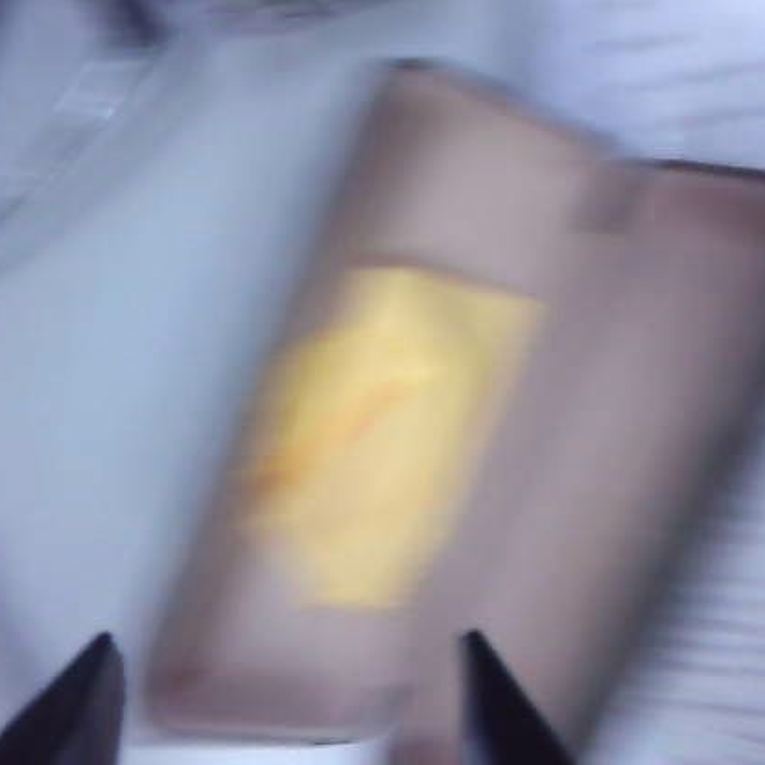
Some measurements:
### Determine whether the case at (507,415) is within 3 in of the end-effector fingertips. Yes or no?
No.

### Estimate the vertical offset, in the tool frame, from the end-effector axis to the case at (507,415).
Down: 1.9 in.

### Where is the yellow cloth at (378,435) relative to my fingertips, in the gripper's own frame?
Right: 0.4 in, then down: 2.2 in, then forward: 4.1 in.

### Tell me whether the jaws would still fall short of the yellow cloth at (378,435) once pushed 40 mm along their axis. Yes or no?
Yes.

